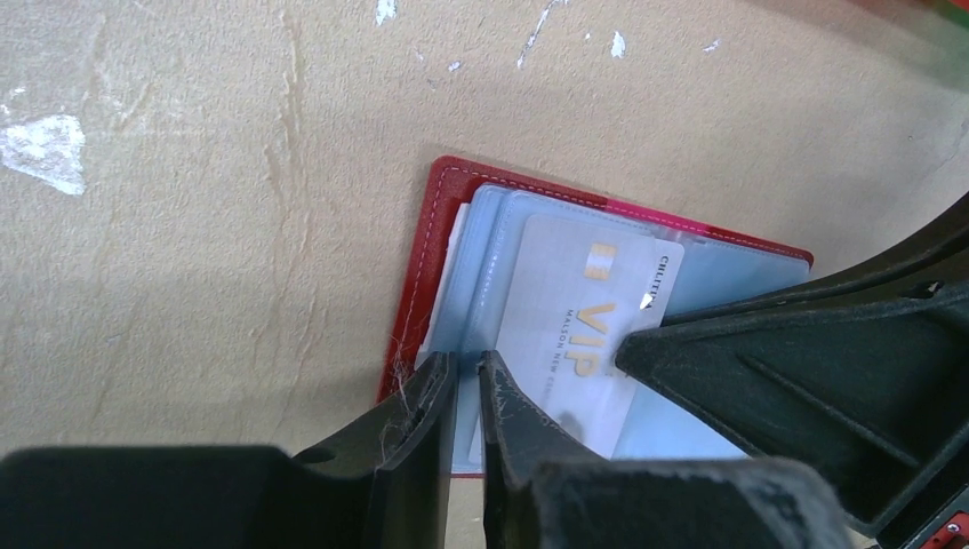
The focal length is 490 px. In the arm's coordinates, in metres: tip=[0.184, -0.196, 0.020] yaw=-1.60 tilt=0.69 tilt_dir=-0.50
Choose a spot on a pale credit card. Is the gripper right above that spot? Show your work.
Pale credit card: at (582, 309)
Spot straight below the gripper: (455, 349)
Offset right in the picture ≈ 0.039 m
Offset up in the picture ≈ 0.012 m
Picture right, in the arm's axes = (cos(yaw), sin(yaw)) = (cos(-1.60), sin(-1.60)) = (-0.029, -1.000)
Picture up, in the arm's axes = (-sin(yaw), cos(yaw)) = (1.000, -0.029)
Move = offset right · picture right + offset up · picture up = 0.039 · (-0.029, -1.000) + 0.012 · (1.000, -0.029) = (0.011, -0.039) m
Goal = tip + move = (0.184, -0.196) + (0.011, -0.039) = (0.195, -0.235) m
Distance to move = √(0.011² + (-0.039)²) = 0.041 m
Lined up (within 0.02 m)? 0.041 ≥ 0.02, so no
